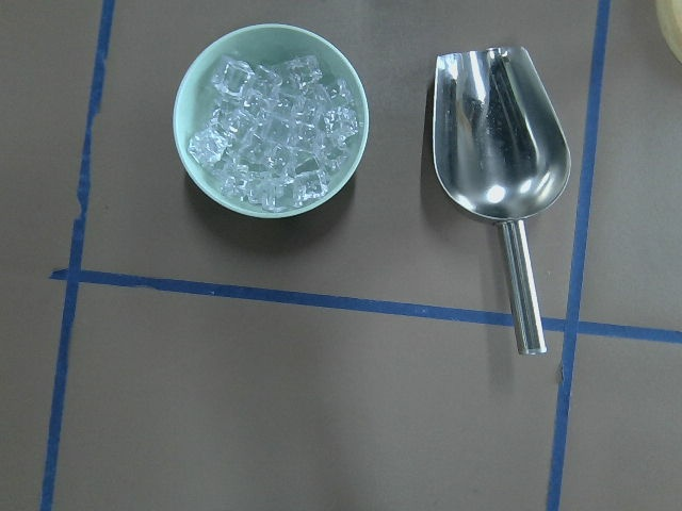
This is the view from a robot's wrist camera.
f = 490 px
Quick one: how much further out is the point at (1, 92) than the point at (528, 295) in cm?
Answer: 5.4 cm.
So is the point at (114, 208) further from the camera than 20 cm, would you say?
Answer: Yes.
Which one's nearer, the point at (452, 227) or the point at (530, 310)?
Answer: Looks like the point at (530, 310).
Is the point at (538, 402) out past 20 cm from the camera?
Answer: Yes.
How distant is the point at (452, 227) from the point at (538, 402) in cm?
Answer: I'd say 15.7 cm.
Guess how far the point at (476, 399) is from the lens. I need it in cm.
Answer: Somewhere near 39.5 cm.
